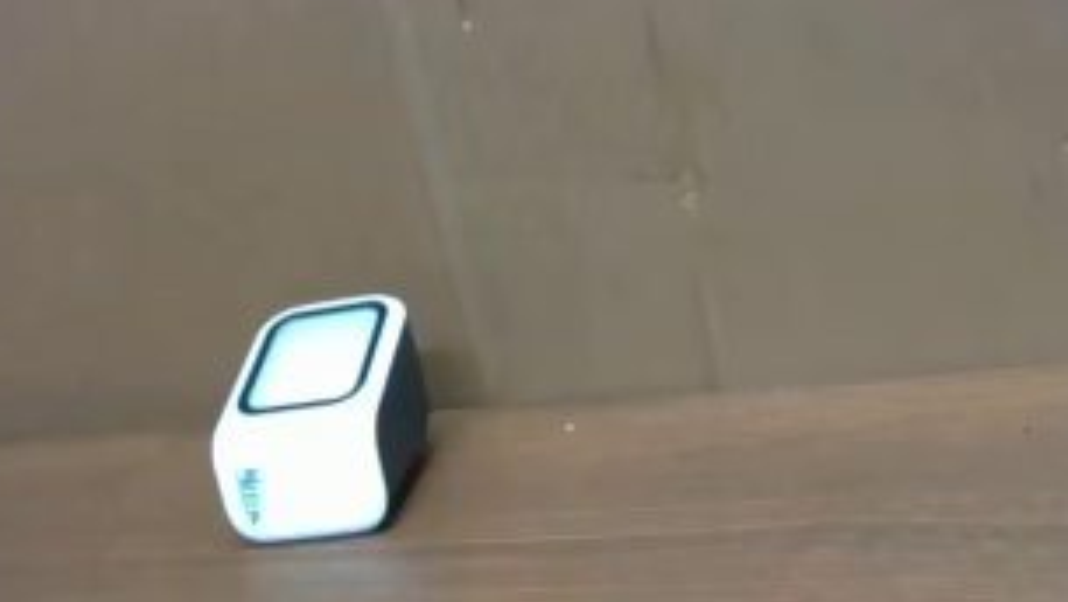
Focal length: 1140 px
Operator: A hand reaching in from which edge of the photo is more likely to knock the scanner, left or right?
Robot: left
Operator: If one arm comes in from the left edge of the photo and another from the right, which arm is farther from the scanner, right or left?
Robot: right
